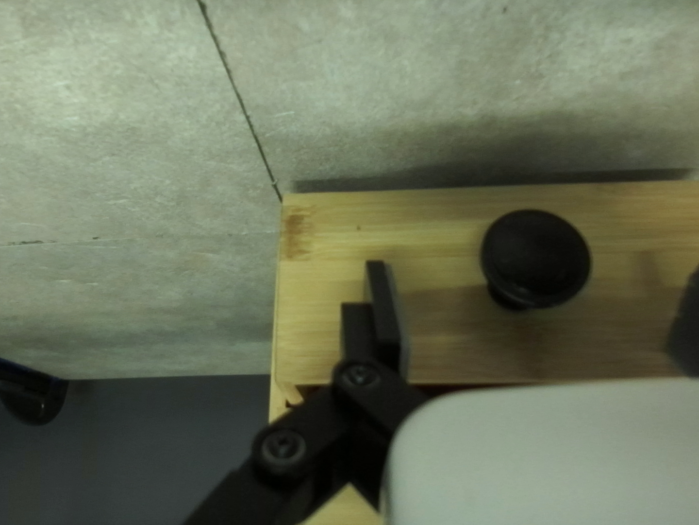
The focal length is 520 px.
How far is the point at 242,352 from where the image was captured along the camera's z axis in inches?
17.10

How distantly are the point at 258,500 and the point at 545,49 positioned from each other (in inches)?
5.22

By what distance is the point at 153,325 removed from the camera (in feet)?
1.209

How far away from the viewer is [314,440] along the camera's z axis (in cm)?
9.7

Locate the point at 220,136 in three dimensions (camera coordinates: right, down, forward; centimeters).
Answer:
(-4.4, -4.2, 17.2)

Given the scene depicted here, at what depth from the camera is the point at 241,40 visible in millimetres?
137

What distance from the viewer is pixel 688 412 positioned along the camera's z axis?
79mm

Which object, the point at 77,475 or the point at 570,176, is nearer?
the point at 570,176

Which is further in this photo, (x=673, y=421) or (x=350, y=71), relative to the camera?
(x=350, y=71)

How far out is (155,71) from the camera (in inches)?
5.73

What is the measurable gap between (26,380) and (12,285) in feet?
0.778

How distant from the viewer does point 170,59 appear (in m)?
0.142

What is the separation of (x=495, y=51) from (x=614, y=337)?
0.095 metres

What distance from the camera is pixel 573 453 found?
0.072 metres

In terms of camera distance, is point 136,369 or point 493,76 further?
point 136,369

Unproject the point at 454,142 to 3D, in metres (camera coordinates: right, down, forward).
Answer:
(0.036, -0.041, 0.181)

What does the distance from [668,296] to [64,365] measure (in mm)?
486

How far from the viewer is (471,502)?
6.7cm

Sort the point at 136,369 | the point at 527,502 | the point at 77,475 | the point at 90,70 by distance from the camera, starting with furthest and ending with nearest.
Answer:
the point at 77,475
the point at 136,369
the point at 90,70
the point at 527,502

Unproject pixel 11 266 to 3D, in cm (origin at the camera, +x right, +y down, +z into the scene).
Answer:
(-18.1, 0.2, 26.8)

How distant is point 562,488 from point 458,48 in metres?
0.115

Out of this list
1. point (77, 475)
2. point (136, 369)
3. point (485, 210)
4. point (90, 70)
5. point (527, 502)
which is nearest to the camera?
point (527, 502)

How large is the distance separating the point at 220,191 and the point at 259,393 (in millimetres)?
394
